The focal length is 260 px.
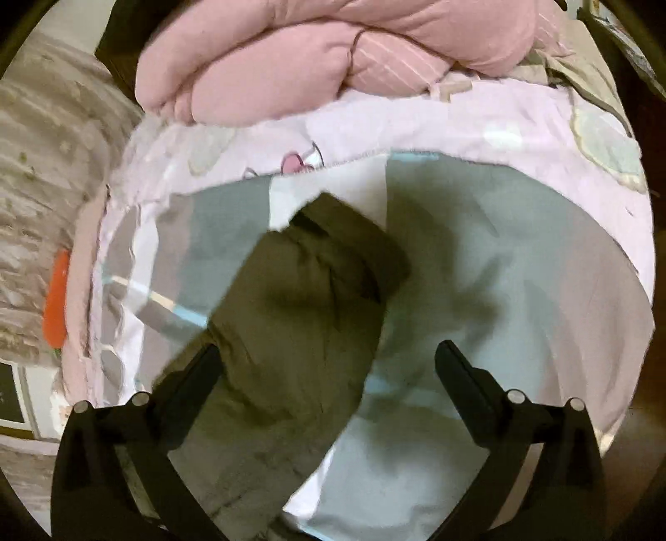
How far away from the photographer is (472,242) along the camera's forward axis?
0.178m

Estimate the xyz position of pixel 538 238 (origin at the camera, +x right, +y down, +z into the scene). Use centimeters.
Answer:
(16.5, -2.6, 15.1)

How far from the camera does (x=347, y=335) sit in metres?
0.193

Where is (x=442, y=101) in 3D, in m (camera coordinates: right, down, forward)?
(0.121, -0.182, 0.211)

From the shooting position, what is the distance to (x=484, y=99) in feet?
0.620

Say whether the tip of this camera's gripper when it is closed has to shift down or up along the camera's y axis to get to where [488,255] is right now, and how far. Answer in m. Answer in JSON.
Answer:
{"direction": "up", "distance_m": 0.049}

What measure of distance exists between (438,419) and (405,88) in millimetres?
326

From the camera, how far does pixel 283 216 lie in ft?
0.875

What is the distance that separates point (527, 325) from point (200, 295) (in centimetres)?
35.6

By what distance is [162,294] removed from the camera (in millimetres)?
355

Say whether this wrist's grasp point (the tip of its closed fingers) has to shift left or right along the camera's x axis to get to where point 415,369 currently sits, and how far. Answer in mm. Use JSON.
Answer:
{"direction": "right", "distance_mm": 65}

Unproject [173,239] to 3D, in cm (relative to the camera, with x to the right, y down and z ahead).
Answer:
(-26.1, -5.2, 37.0)

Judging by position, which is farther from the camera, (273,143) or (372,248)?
(273,143)

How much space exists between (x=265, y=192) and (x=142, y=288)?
0.330 meters

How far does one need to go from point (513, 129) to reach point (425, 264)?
16.9 cm

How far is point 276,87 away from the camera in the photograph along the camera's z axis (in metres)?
0.262

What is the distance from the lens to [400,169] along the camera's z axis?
217 millimetres

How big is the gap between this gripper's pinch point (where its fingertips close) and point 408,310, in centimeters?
8.7

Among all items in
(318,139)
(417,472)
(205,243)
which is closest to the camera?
(417,472)

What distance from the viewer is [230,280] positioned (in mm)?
285

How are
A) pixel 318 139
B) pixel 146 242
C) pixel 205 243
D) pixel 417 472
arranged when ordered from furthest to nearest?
pixel 146 242, pixel 205 243, pixel 318 139, pixel 417 472

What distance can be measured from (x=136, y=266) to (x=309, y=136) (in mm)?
447

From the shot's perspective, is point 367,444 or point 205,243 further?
point 205,243

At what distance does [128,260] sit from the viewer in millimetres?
466

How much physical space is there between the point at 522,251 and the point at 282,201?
239 millimetres

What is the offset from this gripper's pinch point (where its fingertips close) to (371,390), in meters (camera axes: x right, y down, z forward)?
(0.033, 0.060, 0.061)

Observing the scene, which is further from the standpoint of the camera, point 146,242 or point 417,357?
point 146,242
